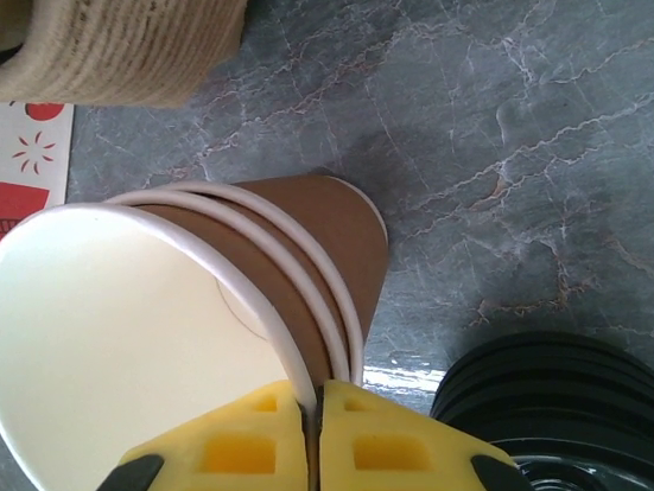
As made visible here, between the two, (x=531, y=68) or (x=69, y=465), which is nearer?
(x=69, y=465)

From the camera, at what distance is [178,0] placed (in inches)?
4.96

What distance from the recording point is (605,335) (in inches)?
7.01

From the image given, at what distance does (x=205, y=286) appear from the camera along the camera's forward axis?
16.3 centimetres

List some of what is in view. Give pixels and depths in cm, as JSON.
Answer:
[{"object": "tray", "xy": [109, 19], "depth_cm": 11.1}, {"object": "takeout coffee cup", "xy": [347, 244], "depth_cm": 13.9}]

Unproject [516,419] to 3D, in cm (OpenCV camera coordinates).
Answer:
(5.3, 4.9, 13.3)

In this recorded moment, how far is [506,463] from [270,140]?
0.17 meters

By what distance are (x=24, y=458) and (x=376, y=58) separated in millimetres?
172

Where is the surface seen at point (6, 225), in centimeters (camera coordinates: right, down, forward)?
(-17.7, -1.1, 24.9)

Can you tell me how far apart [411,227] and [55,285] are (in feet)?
0.43

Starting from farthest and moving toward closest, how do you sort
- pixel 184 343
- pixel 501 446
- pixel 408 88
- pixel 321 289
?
pixel 408 88, pixel 184 343, pixel 501 446, pixel 321 289

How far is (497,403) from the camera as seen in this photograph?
0.463 feet

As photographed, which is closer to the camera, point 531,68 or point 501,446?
point 501,446

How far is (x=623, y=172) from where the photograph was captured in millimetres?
161

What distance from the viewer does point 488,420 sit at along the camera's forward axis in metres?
0.14

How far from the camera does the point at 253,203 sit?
106mm

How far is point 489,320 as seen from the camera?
0.19 metres

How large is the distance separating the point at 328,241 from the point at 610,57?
0.12 m
